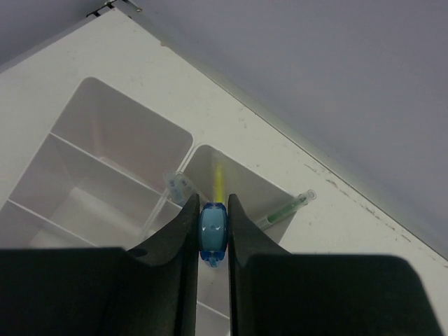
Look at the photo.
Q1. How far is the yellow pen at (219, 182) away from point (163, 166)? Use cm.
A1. 7.0cm

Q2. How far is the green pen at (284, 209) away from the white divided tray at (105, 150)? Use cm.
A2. 20.0cm

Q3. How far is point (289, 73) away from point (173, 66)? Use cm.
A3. 17.0cm

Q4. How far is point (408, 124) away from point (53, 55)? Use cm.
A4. 45.8cm

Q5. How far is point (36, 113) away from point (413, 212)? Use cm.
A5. 55.0cm

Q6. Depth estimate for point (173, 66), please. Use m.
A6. 0.403m

